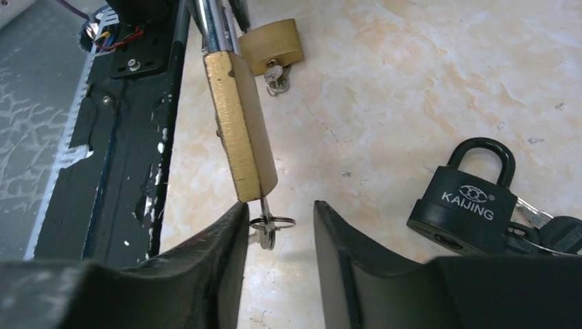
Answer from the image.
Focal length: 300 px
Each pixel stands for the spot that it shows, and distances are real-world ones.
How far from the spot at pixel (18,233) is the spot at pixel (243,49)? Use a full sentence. A string stretched from the spot at pixel (243,49) to the spot at pixel (18,233) would measure 283mm.
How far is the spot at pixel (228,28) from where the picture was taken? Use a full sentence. The photo places the spot at pixel (228,28) at a depth of 107mm.
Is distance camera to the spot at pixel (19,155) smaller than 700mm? yep
